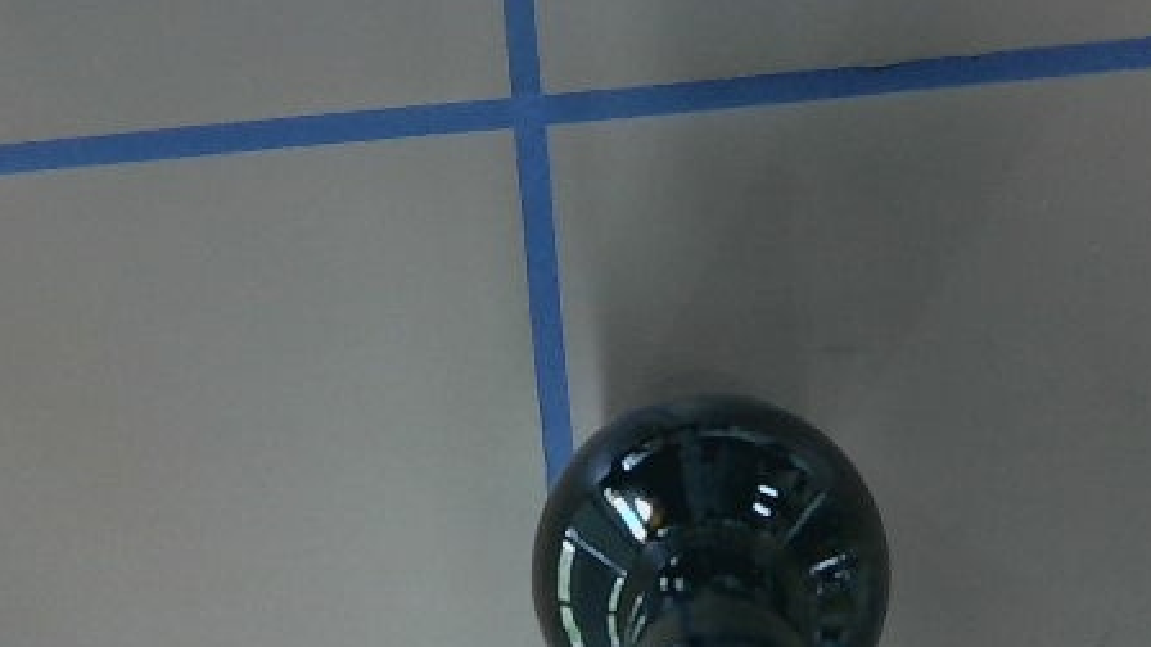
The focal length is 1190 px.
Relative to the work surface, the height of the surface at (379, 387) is 0 mm.
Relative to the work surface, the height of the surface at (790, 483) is 159 mm.
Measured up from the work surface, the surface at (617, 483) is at 158 mm.
